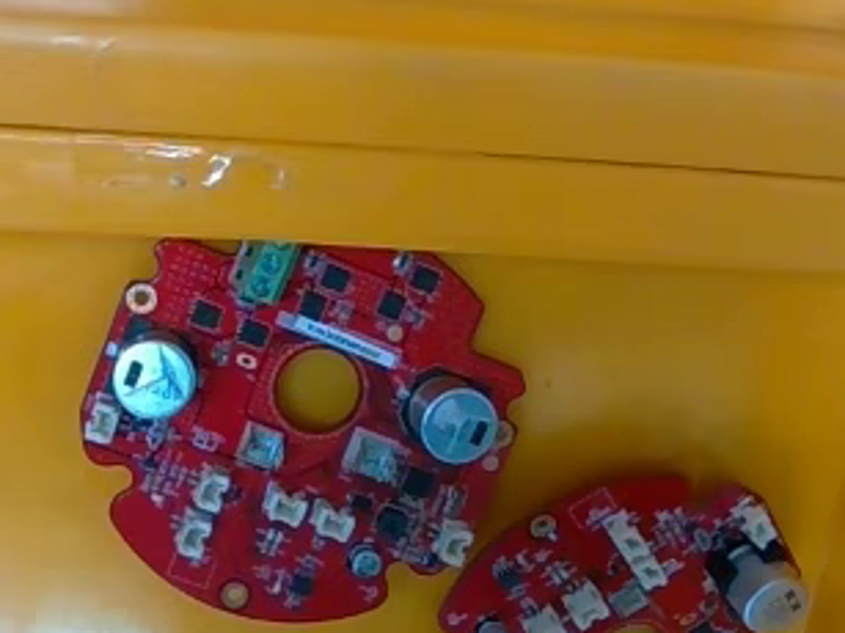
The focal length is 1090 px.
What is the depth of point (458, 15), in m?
0.211
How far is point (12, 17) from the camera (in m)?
0.151
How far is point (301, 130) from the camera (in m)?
0.158
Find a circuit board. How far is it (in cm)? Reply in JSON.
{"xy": [185, 386], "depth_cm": 21.9}
